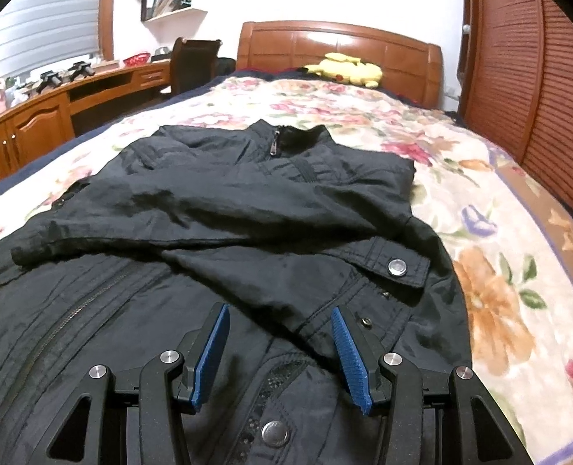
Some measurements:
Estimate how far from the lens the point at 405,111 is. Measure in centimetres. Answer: ~103.6 centimetres.
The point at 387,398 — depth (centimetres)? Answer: ~6.0 centimetres.
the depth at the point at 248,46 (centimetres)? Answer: ~148.3 centimetres.
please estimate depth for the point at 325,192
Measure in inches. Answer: ~8.3 inches.
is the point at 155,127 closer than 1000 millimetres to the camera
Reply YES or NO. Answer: YES.
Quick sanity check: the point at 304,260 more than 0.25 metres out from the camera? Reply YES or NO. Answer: NO.
